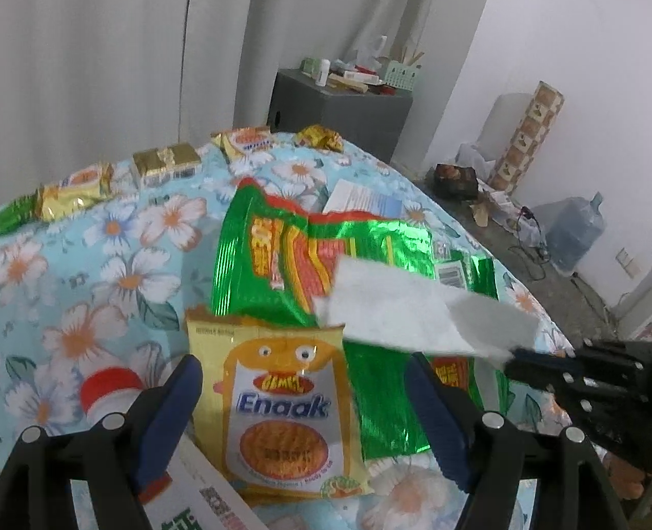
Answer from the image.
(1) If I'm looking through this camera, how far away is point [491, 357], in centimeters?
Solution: approx. 18.2 cm
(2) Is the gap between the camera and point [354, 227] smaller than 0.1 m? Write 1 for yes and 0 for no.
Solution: 0
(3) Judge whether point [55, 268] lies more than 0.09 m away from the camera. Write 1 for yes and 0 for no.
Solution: 1
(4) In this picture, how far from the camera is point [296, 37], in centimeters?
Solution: approx. 99.6 cm
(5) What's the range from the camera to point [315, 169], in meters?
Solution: approx. 0.347 m
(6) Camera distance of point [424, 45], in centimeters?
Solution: approx. 118.4 cm
